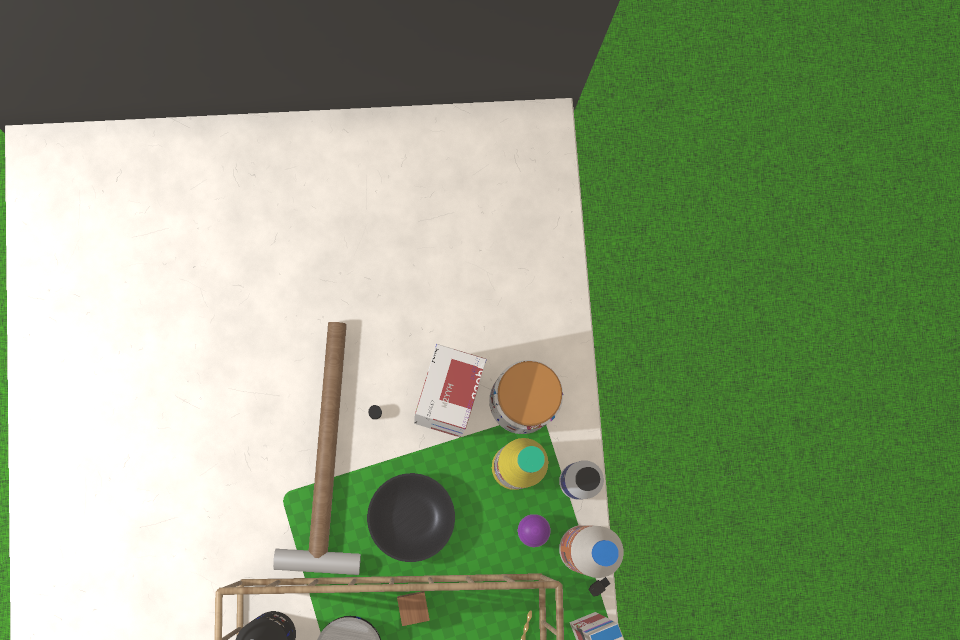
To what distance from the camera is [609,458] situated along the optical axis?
7.429 feet

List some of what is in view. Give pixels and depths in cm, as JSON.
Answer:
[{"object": "box", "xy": [449, 390], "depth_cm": 146.8}]

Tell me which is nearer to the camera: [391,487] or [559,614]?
[559,614]

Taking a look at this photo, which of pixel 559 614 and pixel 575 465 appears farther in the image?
pixel 575 465

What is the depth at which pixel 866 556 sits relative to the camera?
7.427ft

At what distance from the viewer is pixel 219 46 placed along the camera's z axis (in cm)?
143.4

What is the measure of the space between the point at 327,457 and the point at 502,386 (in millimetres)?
254

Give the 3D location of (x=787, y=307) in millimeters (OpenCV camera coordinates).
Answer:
(592, -24, 2331)

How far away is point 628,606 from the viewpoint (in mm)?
2223

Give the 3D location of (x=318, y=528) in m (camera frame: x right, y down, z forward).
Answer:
(-0.209, 0.269, 1.565)

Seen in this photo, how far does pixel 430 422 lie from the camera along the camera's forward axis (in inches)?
59.86

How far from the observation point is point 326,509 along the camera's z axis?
61.88 inches

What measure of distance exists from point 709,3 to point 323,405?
129.7 centimetres

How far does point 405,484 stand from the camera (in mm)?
1592

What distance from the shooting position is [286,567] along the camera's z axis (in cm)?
155.8

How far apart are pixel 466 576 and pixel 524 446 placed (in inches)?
9.25

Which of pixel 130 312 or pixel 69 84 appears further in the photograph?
pixel 130 312

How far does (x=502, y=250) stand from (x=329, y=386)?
11.87 inches
